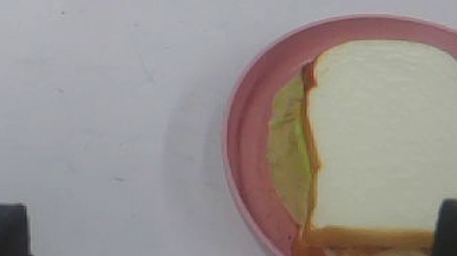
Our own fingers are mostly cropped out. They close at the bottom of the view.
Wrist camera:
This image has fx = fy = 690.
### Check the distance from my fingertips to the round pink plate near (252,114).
31.1 centimetres.

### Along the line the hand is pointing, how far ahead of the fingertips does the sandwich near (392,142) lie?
24.0 centimetres.

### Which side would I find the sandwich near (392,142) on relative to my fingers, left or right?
Right.

